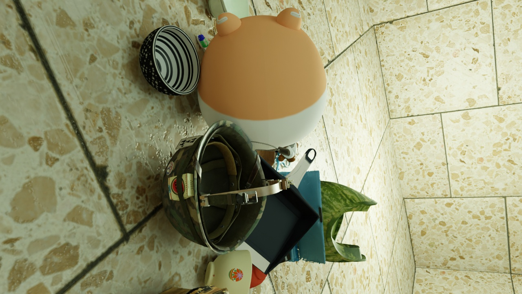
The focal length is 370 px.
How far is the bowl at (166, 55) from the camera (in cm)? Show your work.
Endpoints: (170, 25), (170, 95)
Actual span: about 12.5 cm
Apparent span = 95 - 25 = 70 px
Distance from the camera = focal length * actual span / apparent span = 370 * 12.5 / 70 = 66.1 cm
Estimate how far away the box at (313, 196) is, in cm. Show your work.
Endpoints: (308, 171), (307, 261)
Actual span: about 23.0 cm
Apparent span = sqrt((308 - 307)^2 + (261 - 171)^2) = 90 px
Distance from the camera = focal length * actual span / apparent span = 370 * 23.0 / 90 = 94.6 cm
